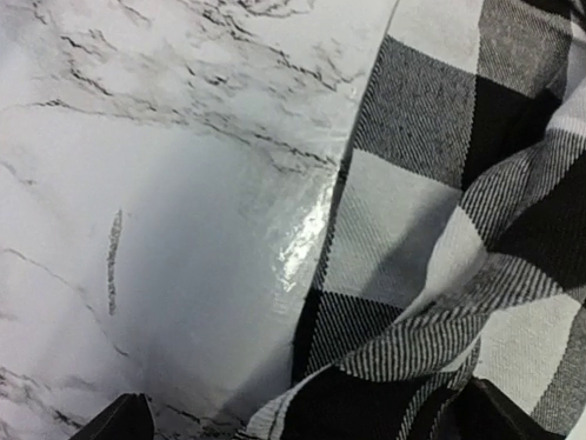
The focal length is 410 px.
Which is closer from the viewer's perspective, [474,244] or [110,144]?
[474,244]

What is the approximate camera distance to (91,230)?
0.102 meters

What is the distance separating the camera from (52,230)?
0.330ft

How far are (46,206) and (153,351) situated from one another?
0.167ft

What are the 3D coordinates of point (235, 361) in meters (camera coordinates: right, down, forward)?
(-0.015, 0.038, 0.104)

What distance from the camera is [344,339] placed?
0.352 feet

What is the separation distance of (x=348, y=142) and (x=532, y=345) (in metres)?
0.079

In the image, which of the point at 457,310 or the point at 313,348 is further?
the point at 313,348

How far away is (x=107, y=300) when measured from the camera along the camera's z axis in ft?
0.332

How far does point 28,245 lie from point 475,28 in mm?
158

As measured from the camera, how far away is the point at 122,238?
0.103 metres

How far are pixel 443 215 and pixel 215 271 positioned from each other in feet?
0.216

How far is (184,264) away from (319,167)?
0.045m

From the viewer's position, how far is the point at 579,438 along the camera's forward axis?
115 mm

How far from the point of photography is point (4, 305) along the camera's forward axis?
0.097 metres

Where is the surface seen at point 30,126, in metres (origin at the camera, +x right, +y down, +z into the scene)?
(-0.079, -0.027, 0.102)

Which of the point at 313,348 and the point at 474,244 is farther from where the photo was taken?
the point at 313,348

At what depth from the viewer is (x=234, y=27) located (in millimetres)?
110

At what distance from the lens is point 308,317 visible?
0.107 meters

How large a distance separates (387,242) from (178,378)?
0.069m

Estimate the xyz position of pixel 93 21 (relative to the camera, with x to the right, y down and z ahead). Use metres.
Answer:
(-0.062, -0.062, 0.106)
